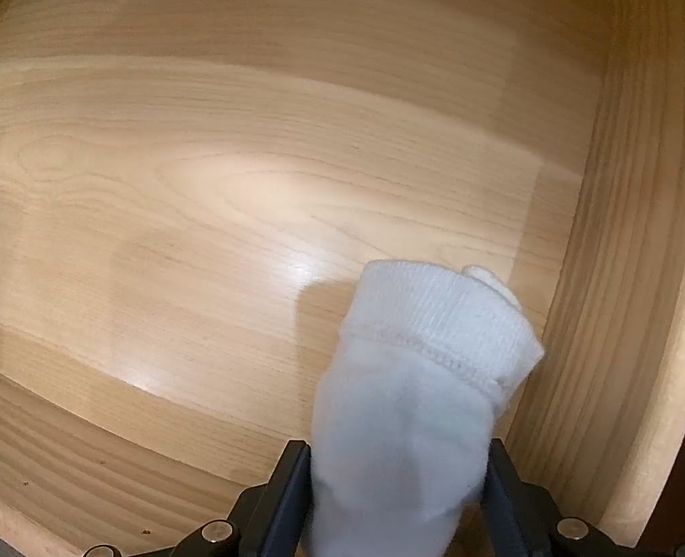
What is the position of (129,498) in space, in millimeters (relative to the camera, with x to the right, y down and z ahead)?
(-74, 69, 112)

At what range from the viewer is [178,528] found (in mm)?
107

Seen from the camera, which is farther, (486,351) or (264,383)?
(264,383)

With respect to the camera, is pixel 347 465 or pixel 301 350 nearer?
pixel 347 465

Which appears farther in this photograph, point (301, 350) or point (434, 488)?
point (301, 350)

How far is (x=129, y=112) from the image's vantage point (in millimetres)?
143

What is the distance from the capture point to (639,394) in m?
0.076

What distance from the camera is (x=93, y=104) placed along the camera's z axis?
0.142 m

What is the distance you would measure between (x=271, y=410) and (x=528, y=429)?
9.0 cm

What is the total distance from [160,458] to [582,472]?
0.479 ft

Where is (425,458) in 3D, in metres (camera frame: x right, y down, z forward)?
(0.018, 0.040, 0.086)

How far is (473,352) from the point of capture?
0.093 metres

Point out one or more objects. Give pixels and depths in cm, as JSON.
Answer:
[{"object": "white rolled garment", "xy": [411, 420], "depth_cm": 8.9}, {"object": "side wall", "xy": [647, 264], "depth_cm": 8.7}]

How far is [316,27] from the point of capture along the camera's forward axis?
0.460 ft

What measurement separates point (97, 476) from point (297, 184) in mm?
123

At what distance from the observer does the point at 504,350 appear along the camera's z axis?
0.307 feet

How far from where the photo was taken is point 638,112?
0.107 m

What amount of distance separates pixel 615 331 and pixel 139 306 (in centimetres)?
15.5
